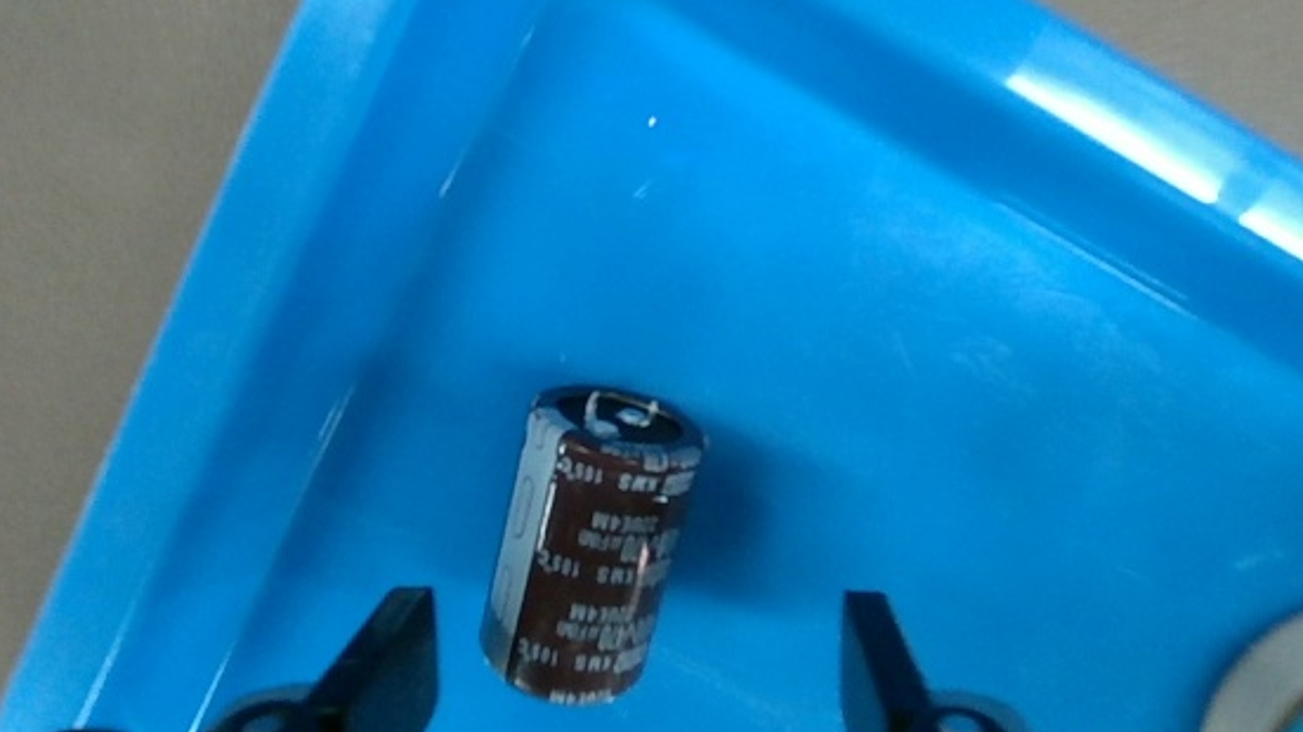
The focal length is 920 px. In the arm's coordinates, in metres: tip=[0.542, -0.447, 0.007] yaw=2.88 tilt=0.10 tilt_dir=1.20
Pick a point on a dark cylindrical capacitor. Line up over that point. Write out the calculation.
Dark cylindrical capacitor: pixel (596, 544)
Where the gripper would land: (637, 658)
Gap right in the image ~ -0.004 m
Gap up in the image ~ 0.029 m
Image right, in the arm's axes = (cos(yaw), sin(yaw)) = (cos(2.88), sin(2.88)) = (-0.966, 0.259)
Image up, in the arm's axes = (-sin(yaw), cos(yaw)) = (-0.259, -0.966)
Move = gap right * image right + gap up * image up = -0.004 * (-0.966, 0.259) + 0.029 * (-0.259, -0.966) = (-0.004, -0.029) m
Goal = tip + move = (0.542, -0.447) + (-0.004, -0.029) = (0.538, -0.476) m
Length of the move = sqrt((-0.004)**2 + (-0.029)**2) = 0.029 m
Lined up to begin with (within 0.02 m)? 0.029 >= 0.02, so no
